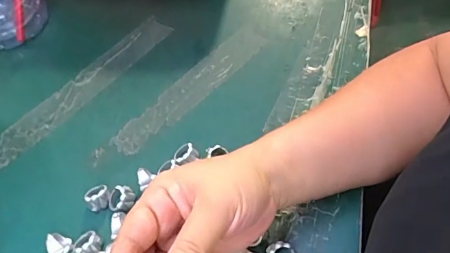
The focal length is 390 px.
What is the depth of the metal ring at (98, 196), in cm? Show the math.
Endpoints: (97, 185), (97, 212)
Actual span ≈ 2.4 cm
Span in pixels = 212 - 185 = 27 px
Distance from the camera = focal length × actual span / span in pixels = 390 × 2.4 / 27 = 34.7 cm
